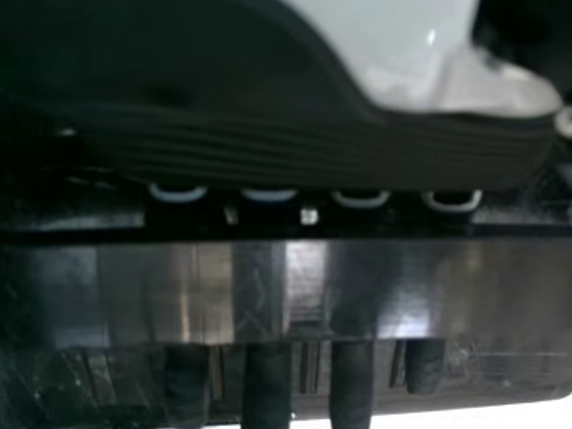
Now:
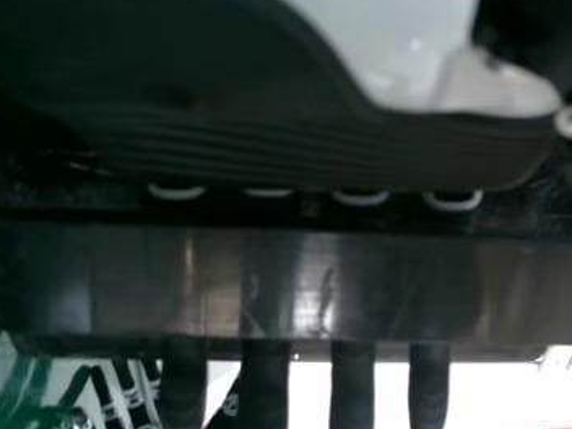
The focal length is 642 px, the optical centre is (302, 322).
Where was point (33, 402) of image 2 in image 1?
out of view
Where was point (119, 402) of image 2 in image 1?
out of view
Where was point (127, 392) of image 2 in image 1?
out of view
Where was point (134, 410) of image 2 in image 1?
out of view
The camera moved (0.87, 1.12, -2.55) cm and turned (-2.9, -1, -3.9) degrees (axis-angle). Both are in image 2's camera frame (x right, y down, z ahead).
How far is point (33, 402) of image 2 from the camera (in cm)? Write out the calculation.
In image 1: out of view, so can't triangulate
Depth ≈ 33.8 cm
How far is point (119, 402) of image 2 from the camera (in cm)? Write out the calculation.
In image 1: out of view, so can't triangulate
Depth ≈ 40.2 cm
